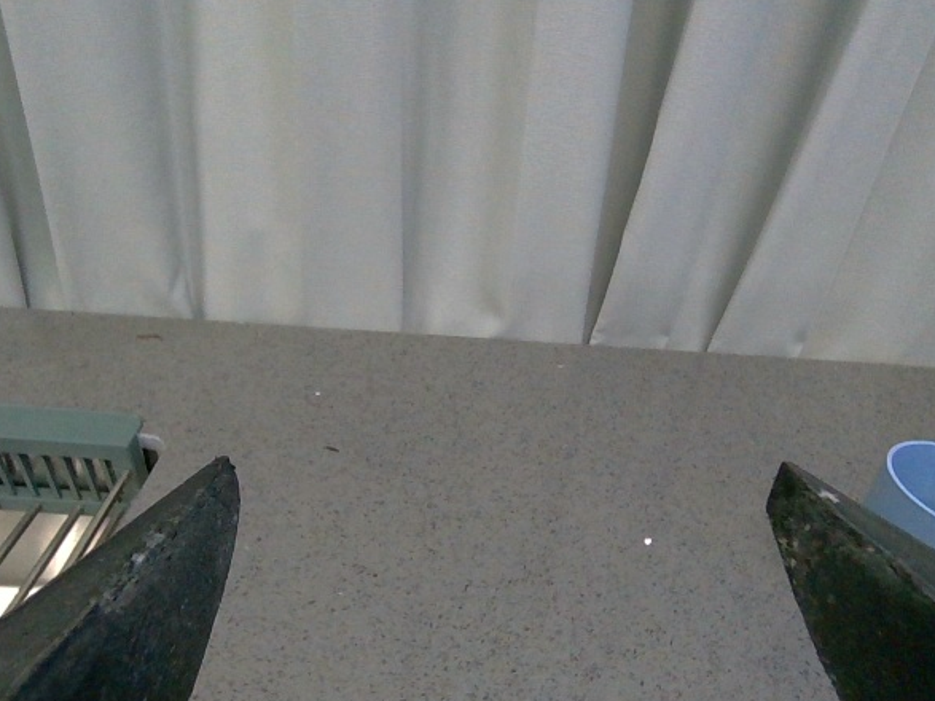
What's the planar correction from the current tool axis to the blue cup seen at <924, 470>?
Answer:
0.304 meters right, 0.197 meters down
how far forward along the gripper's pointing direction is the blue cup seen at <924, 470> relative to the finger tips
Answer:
0.240 meters
